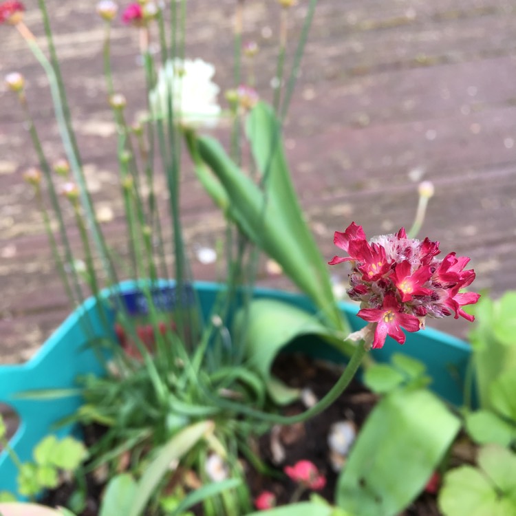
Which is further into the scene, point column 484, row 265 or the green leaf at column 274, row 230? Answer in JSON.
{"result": "point column 484, row 265"}
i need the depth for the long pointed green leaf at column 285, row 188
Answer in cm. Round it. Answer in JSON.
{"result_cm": 55}
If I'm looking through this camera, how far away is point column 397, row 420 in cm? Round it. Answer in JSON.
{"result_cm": 51}
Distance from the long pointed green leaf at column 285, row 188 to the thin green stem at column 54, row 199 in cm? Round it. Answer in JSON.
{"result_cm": 16}
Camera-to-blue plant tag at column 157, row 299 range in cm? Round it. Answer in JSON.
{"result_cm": 57}
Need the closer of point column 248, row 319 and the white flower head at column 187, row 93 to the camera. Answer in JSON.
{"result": "white flower head at column 187, row 93"}
